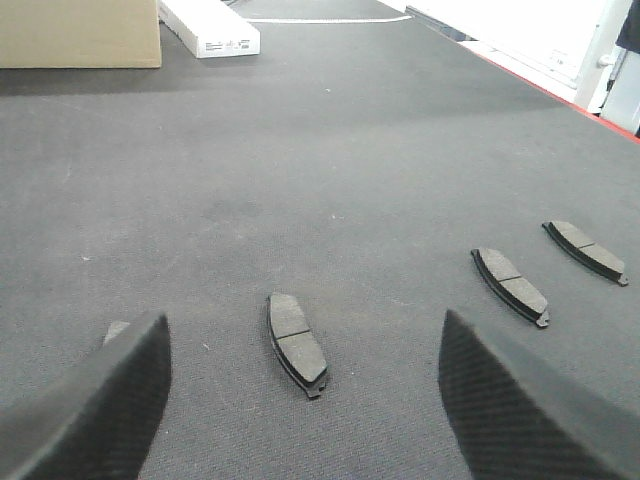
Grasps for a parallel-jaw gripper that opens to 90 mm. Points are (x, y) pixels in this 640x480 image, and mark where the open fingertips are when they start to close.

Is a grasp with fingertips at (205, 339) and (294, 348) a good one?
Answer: No

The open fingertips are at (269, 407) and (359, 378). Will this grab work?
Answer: No

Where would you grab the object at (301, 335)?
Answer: [[261, 348], [320, 333]]

